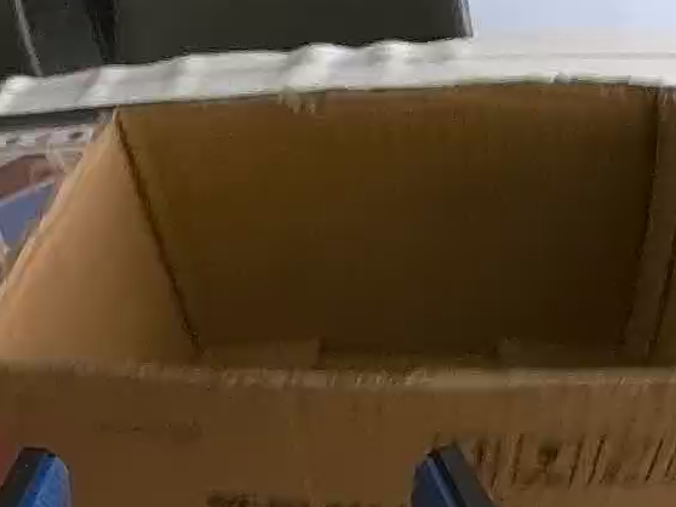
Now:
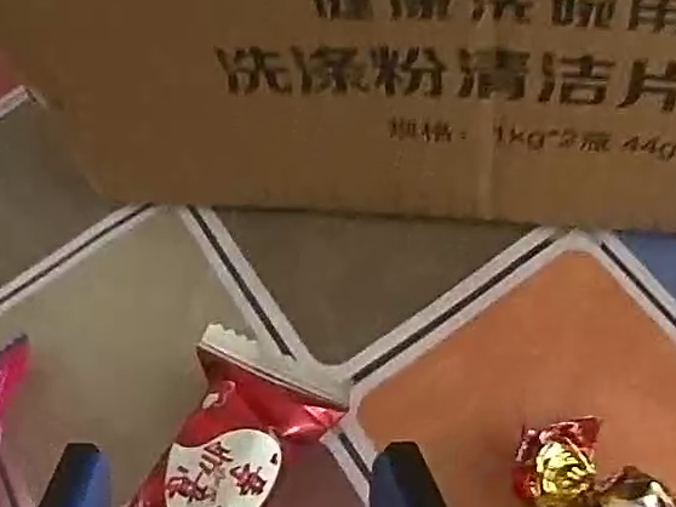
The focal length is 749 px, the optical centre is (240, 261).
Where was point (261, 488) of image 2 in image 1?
out of view
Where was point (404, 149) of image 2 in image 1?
out of view
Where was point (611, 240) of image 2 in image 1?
out of view
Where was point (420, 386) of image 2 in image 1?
out of view
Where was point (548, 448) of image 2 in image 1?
out of view
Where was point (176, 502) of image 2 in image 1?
out of view
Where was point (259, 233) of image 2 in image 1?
out of view
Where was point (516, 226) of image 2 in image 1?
out of view
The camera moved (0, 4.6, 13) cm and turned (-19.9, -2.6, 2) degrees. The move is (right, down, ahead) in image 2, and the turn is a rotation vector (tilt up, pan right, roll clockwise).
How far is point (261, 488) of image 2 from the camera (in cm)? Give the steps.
In image 1: out of view, so can't triangulate
Depth ~ 13.8 cm
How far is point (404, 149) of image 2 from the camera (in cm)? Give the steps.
In image 1: out of view, so can't triangulate
Depth ~ 15.0 cm
